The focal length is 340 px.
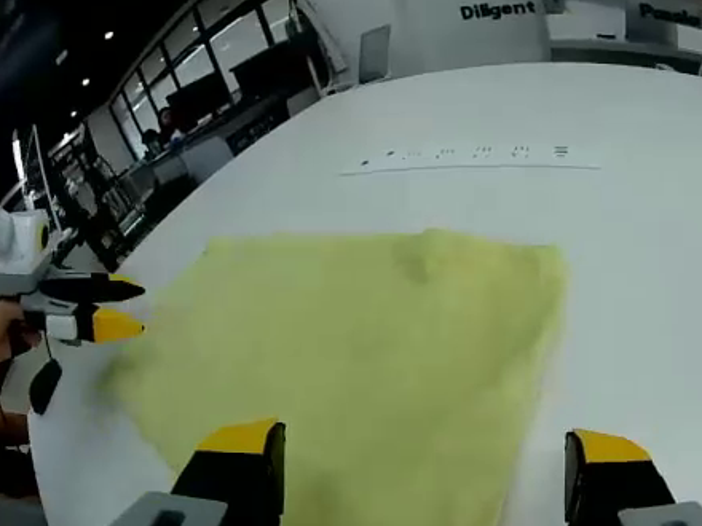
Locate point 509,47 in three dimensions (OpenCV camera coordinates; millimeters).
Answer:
(1018, -1548, 1812)

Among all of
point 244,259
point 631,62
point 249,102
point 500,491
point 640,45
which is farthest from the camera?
point 249,102

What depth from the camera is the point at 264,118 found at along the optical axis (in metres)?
2.143

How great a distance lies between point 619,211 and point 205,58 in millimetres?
4795

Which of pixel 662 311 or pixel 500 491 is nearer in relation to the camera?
pixel 500 491

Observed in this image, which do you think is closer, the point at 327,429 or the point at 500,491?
the point at 500,491

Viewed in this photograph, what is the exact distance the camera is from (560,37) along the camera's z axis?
1.205 metres

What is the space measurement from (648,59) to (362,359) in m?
2.456

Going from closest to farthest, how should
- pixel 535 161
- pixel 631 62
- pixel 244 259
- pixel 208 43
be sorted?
pixel 535 161 < pixel 244 259 < pixel 631 62 < pixel 208 43

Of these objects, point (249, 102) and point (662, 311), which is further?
point (249, 102)

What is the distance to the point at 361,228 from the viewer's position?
0.293 meters

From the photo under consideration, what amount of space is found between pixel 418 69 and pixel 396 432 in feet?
8.734

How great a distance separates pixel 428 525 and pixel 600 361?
0.363 ft

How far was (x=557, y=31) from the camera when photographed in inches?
46.88

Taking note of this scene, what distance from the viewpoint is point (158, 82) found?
161.09 inches

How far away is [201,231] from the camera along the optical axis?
0.462 m

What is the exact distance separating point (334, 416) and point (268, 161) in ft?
1.762

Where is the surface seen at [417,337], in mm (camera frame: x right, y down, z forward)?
(35, 40, 174)

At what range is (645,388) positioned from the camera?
102 millimetres

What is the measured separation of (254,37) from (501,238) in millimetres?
4053

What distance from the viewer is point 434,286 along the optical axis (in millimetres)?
198

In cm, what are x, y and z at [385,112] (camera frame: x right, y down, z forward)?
(5.5, -28.5, 59.0)

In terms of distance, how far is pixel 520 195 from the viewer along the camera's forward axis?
0.809ft
